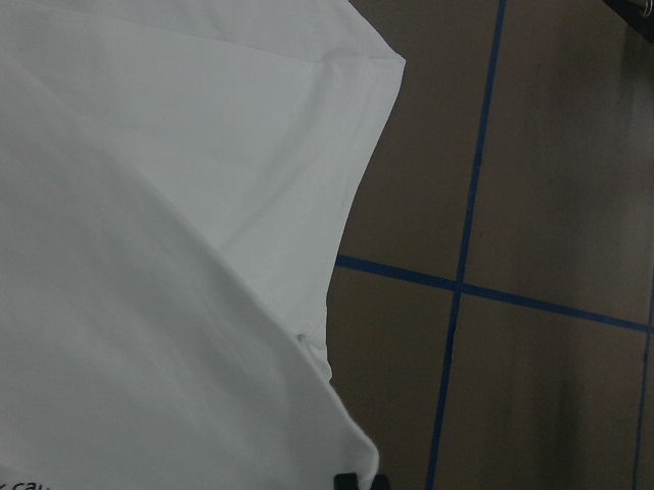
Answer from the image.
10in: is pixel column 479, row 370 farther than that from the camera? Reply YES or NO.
YES

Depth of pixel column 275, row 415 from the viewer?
Approx. 8.2in

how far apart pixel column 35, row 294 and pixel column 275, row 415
Approx. 5.3in

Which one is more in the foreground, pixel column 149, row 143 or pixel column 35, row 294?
Pixel column 35, row 294

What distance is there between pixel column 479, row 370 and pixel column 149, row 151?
Approx. 14.5in

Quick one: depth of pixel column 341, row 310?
Approx. 15.3in

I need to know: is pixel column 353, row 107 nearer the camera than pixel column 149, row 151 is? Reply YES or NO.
NO

